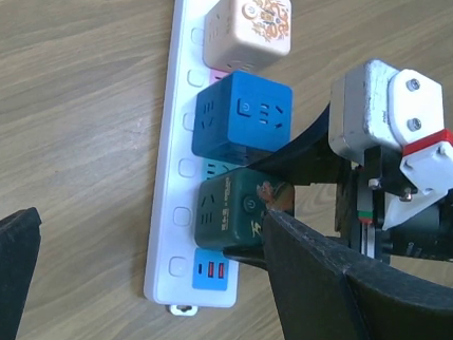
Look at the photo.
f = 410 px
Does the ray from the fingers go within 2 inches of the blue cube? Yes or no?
no
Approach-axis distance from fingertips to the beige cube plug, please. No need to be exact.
8 inches
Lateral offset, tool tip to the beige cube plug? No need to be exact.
right 3 inches
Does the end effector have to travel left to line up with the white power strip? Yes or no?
no
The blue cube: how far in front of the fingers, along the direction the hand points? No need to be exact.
6 inches
